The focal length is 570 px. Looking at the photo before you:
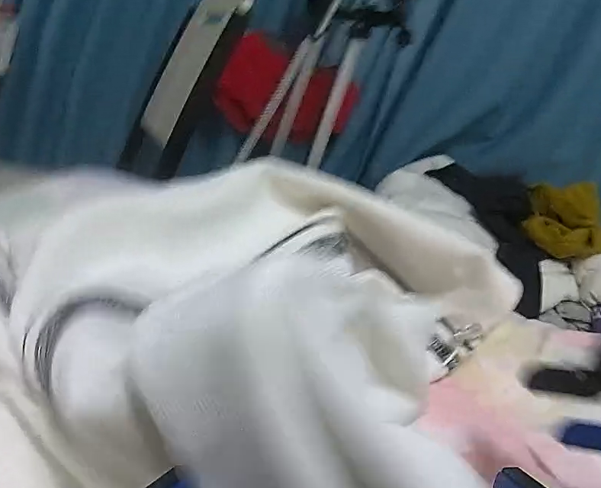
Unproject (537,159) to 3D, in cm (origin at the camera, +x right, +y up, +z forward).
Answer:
(61.8, 24.1, 141.4)

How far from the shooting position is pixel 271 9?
1395mm

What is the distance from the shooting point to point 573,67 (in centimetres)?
134.5

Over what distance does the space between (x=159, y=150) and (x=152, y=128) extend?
0.353 feet

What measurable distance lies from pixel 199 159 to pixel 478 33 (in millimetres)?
787

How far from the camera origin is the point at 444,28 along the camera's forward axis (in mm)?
1362

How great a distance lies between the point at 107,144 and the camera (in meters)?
1.516

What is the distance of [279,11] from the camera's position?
4.576 ft

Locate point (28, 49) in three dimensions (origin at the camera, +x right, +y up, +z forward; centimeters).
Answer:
(-77.2, 58.0, 143.2)

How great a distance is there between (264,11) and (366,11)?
342 mm

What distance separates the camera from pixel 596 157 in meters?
1.395

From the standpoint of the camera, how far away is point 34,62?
144.6cm

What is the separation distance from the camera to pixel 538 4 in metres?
1.310

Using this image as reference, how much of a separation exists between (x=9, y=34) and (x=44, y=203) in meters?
1.179

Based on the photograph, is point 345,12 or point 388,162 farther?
point 388,162

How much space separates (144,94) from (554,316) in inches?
45.38

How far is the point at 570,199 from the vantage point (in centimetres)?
121.4

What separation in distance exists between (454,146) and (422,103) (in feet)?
0.456

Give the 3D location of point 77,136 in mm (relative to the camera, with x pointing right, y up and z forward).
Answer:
(-628, 319, 1512)
